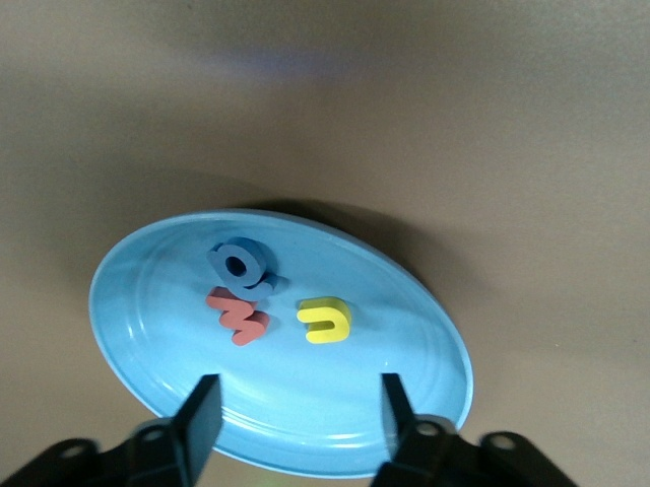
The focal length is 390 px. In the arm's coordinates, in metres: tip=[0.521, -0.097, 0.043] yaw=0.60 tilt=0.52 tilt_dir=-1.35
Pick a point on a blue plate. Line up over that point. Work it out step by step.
Blue plate: pixel (303, 403)
Spot straight below the gripper: (318, 328)
Gap right in the image ≈ -0.013 m
Gap up in the image ≈ -0.071 m
Image right, in the arm's axes = (cos(yaw), sin(yaw)) = (cos(0.60), sin(0.60)) = (0.825, 0.565)
Image up, in the arm's axes = (-sin(yaw), cos(yaw)) = (-0.565, 0.825)
Move = gap right × image right + gap up × image up = -0.013 × (0.825, 0.565) + (-0.071) × (-0.565, 0.825) = (0.029, -0.066) m
Goal = tip + move = (0.521, -0.097) + (0.029, -0.066) = (0.550, -0.163) m
Distance to move = √(0.029² + (-0.066)²) = 0.072 m
Lined up before moving (within 0.02 m)? 0.072 ≥ 0.02, so no
